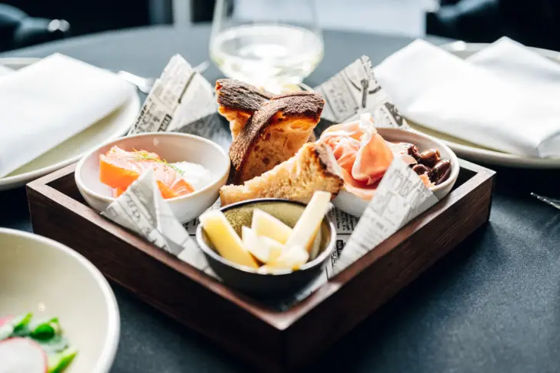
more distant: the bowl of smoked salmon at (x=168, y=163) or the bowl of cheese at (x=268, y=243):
bowl of smoked salmon
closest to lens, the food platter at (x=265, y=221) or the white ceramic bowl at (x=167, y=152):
food platter
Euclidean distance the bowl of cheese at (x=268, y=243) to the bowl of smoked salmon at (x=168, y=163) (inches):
8.0
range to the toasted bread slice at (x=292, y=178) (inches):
29.4
